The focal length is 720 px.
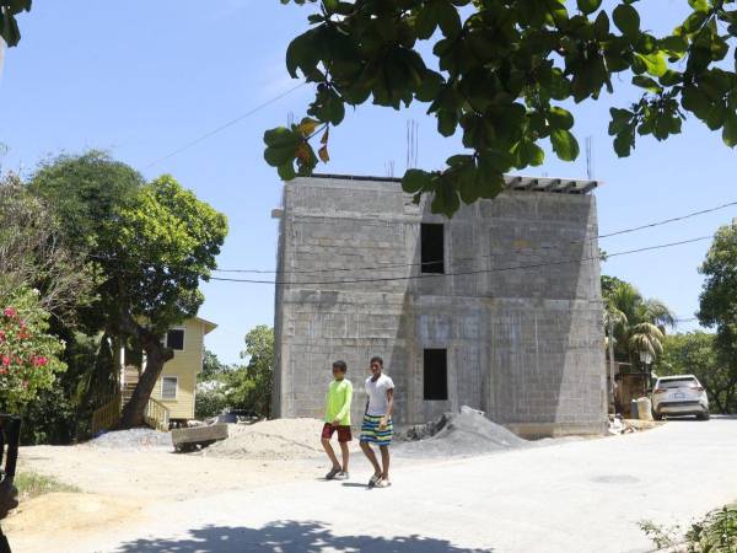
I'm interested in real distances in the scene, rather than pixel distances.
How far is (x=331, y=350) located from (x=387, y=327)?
5.80 feet

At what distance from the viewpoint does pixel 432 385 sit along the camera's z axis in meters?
21.6

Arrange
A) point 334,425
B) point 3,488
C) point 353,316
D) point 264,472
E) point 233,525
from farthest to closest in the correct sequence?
1. point 353,316
2. point 264,472
3. point 334,425
4. point 233,525
5. point 3,488

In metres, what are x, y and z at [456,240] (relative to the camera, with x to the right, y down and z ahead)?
(2.53, -1.04, 20.78)

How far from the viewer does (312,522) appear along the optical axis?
634 centimetres

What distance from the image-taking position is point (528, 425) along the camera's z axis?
66.4ft

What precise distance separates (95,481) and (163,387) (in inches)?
1177

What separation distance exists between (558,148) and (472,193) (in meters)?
0.85

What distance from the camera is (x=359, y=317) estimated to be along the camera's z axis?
64.8 feet

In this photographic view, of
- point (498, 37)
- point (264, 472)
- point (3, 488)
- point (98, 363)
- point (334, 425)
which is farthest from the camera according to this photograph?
point (98, 363)

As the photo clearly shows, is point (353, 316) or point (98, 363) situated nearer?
point (353, 316)

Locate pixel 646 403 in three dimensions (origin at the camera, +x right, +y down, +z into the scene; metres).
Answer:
(9.46, 4.32, 24.55)

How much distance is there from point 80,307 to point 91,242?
8.12 ft

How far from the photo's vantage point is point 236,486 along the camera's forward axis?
9125mm

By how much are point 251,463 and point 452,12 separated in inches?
425

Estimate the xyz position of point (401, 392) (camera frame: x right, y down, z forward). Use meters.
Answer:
(0.89, 3.18, 19.78)

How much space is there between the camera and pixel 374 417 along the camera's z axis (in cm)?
879

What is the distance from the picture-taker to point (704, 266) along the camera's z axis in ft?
114

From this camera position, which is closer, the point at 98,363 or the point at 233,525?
the point at 233,525

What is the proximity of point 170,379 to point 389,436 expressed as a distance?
1270 inches

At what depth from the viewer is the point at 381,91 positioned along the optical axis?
360 cm

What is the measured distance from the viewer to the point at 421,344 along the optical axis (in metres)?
20.0

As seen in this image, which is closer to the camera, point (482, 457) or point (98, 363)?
point (482, 457)
